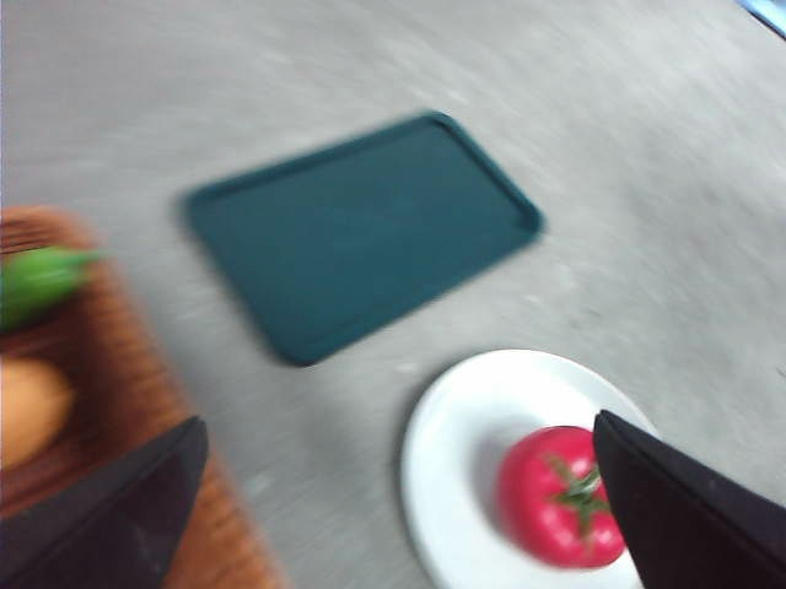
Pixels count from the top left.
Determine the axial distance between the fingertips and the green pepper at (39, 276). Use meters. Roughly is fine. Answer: about 0.16 meters
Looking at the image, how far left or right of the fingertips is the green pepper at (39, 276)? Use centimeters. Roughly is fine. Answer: left: 18 centimeters
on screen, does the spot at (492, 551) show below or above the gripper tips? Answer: below
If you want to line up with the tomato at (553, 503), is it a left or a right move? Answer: right
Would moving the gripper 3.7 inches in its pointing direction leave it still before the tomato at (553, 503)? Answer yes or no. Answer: yes
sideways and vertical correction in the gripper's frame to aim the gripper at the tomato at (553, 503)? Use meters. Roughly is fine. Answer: right: 0.08 meters and down: 0.14 meters
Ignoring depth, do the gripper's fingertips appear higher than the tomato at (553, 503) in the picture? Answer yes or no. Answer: yes
